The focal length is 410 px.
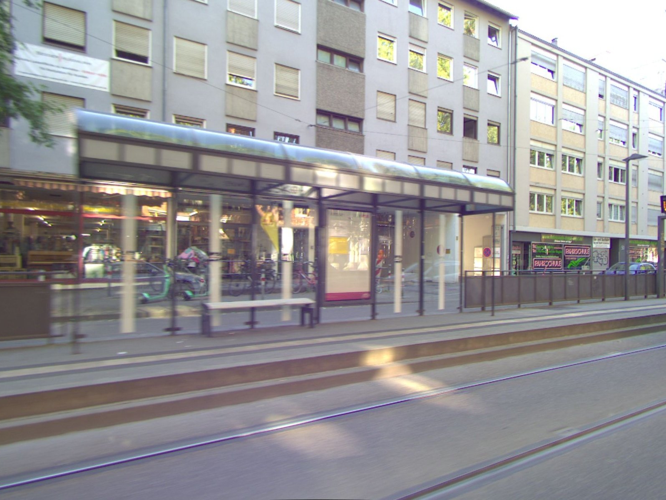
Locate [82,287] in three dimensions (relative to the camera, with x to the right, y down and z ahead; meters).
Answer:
(-7.86, 1.14, 12.66)

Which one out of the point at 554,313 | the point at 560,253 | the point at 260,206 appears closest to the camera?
the point at 554,313

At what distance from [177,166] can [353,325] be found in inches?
151

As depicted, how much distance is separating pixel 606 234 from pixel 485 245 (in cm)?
1255

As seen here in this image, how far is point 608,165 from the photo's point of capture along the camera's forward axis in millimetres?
31589

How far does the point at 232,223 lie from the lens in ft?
60.1

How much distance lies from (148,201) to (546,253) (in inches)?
956

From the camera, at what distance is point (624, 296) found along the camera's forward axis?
13.3m

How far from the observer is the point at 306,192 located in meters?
7.65

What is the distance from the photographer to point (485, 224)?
85.1 feet

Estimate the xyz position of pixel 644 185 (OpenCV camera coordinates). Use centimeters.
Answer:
(2573, -514, 3459)

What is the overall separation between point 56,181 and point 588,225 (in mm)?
31883

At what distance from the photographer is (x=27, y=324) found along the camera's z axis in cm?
537

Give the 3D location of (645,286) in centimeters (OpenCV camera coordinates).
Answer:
(1123, 126, 1498)

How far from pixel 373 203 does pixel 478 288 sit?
376 centimetres

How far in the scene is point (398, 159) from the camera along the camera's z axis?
7.60 m

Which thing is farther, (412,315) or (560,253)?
(560,253)

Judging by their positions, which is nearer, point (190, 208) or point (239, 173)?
point (239, 173)

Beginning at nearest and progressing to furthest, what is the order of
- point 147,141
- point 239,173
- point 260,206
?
point 147,141, point 239,173, point 260,206

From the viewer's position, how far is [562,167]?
92.6ft

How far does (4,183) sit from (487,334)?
15.1 meters

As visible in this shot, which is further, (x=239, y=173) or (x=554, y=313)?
(x=554, y=313)

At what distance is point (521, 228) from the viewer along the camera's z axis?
2587 cm
